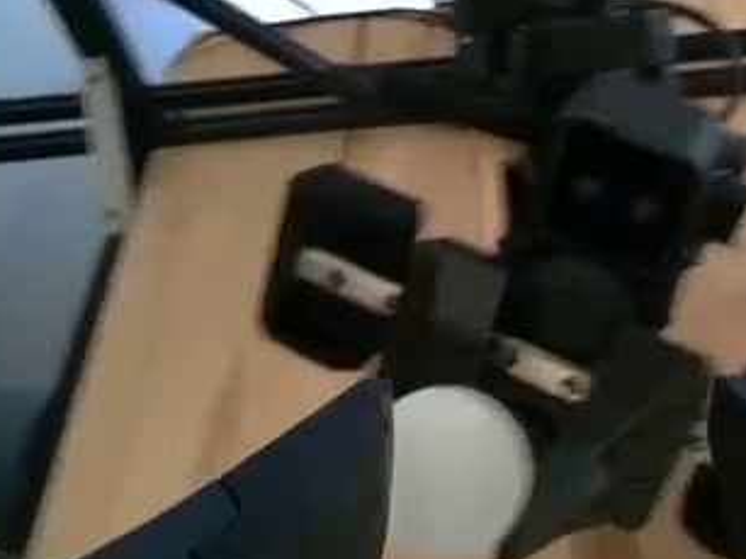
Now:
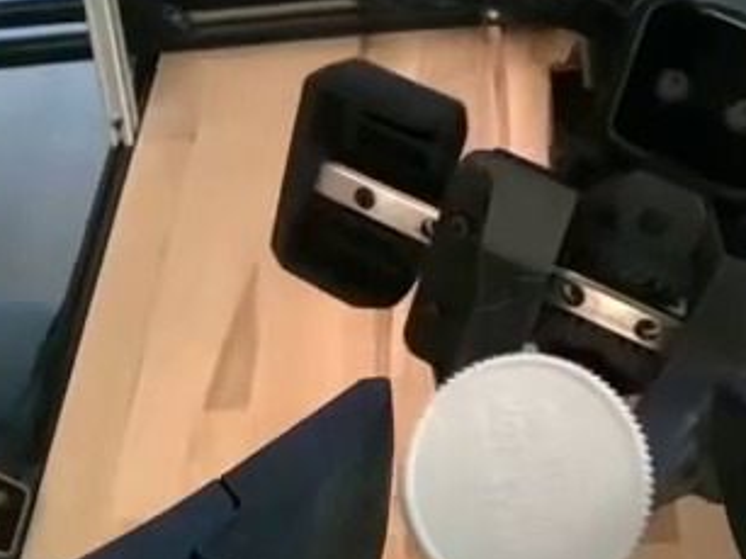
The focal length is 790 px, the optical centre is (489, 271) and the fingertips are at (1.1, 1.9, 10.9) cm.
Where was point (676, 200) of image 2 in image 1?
[593, 279]
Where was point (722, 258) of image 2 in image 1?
[628, 326]
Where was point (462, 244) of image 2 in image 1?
[418, 315]
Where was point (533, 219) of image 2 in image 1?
[469, 297]
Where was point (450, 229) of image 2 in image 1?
[410, 302]
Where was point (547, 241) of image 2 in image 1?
[483, 314]
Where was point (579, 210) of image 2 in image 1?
[510, 288]
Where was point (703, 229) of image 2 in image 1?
[614, 303]
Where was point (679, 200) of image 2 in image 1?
[595, 279]
